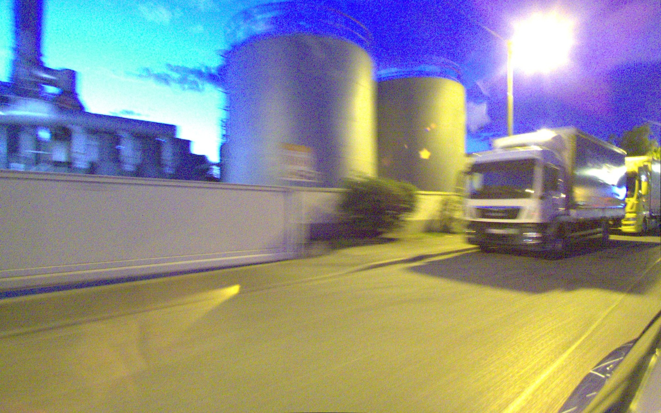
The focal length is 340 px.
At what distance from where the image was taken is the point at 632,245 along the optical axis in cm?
1257

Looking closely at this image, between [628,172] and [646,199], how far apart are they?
4.27 m

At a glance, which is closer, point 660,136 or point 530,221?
point 530,221

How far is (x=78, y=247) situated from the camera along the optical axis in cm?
627

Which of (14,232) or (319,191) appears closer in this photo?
(14,232)

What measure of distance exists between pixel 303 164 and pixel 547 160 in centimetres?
703

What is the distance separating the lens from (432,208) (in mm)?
15745

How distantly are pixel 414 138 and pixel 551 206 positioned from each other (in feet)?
30.3

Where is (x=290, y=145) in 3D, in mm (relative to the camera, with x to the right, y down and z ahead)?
(-1122, -1728, 10709)

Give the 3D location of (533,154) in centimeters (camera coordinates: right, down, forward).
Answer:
(572, -128, 943)

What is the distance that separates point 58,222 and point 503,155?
11.8 meters

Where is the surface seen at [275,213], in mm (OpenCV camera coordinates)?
(-1348, 279, 9059)

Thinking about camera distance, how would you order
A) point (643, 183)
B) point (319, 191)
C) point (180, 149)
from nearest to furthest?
point (319, 191)
point (643, 183)
point (180, 149)

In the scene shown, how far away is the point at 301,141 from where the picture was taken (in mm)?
12913

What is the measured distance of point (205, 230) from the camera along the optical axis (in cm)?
782

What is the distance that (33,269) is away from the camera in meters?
5.87

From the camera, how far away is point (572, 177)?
414 inches

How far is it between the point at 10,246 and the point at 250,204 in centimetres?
447

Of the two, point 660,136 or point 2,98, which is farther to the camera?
point 660,136

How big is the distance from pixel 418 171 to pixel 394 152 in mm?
1564

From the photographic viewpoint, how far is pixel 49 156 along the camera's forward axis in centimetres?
2196

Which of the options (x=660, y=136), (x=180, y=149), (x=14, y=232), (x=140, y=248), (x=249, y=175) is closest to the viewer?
(x=14, y=232)

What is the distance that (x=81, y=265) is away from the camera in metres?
6.30
